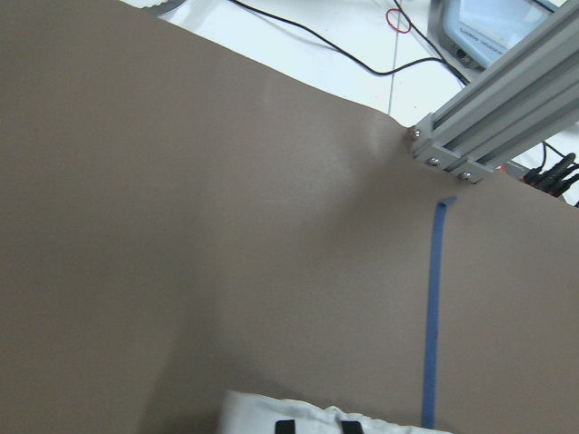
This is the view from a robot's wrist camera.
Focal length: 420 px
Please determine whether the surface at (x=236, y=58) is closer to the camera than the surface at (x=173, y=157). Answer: no
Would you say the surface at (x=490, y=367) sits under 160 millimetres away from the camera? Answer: no
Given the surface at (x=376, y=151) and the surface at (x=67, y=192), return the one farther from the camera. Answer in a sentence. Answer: The surface at (x=376, y=151) lies farther out.
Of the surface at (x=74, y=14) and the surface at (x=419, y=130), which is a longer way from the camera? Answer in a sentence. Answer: My answer is the surface at (x=419, y=130).
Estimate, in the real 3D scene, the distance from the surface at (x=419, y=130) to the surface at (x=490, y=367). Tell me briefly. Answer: ~189 millimetres
